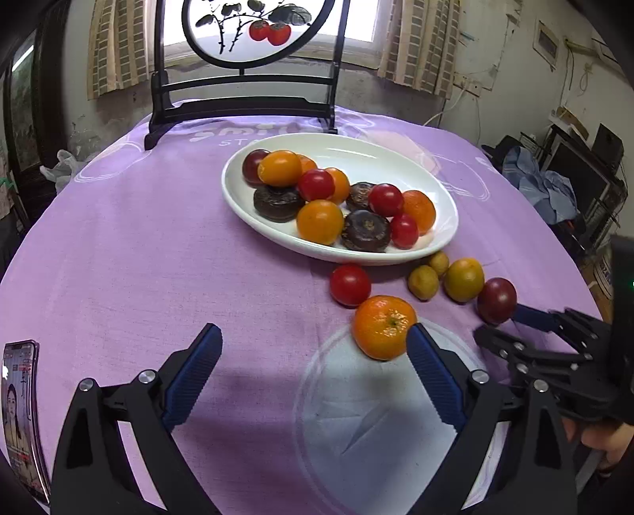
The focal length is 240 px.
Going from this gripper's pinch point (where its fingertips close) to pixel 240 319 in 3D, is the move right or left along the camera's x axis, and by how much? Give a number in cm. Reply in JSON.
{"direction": "left", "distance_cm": 4.9}

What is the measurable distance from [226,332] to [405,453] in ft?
0.46

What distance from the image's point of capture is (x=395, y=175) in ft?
1.01

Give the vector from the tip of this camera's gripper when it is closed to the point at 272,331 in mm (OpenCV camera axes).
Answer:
(-26, 13, 25)

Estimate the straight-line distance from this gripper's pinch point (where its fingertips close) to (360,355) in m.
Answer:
0.05

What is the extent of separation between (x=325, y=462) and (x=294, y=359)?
6.9 centimetres

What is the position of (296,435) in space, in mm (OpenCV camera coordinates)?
(-10, 99, 112)

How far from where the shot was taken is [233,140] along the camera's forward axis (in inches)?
13.20

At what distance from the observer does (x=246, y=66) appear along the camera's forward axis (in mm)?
318

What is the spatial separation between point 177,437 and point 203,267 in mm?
129

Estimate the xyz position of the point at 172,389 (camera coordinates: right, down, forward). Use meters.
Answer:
(-0.047, 0.044, 0.064)

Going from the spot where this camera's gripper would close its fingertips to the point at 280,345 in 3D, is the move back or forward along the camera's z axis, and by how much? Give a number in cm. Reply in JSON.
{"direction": "forward", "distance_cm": 2.0}

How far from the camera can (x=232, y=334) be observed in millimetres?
150

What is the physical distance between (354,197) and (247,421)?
0.21 m

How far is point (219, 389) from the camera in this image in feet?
0.41

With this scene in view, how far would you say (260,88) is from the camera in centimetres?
83.0

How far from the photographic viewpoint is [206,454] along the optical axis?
0.09 m

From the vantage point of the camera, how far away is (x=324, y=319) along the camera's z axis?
0.17 m

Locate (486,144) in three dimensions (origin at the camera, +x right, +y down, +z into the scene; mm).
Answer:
(982, -658, 1007)

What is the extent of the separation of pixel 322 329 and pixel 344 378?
0.04 metres

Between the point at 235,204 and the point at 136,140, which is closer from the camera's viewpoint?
the point at 235,204

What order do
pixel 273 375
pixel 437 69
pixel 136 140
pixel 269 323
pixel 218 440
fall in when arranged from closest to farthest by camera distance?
pixel 218 440, pixel 273 375, pixel 269 323, pixel 136 140, pixel 437 69

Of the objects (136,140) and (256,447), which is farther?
(136,140)

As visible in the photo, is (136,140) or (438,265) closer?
(438,265)

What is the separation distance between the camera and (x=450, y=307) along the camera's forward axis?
184 mm

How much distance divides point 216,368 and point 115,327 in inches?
3.51

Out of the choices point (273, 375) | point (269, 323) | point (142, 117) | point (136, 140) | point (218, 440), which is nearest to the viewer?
point (218, 440)
